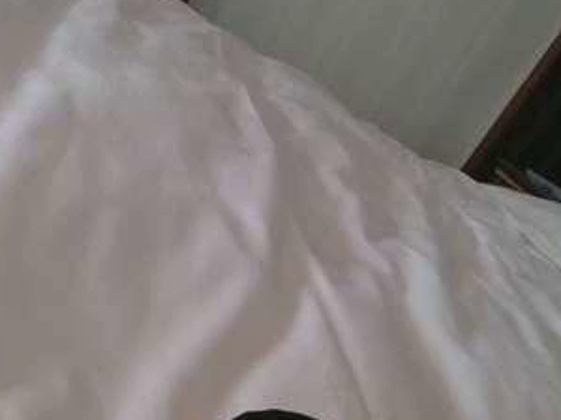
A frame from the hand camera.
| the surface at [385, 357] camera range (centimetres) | 41.9 |
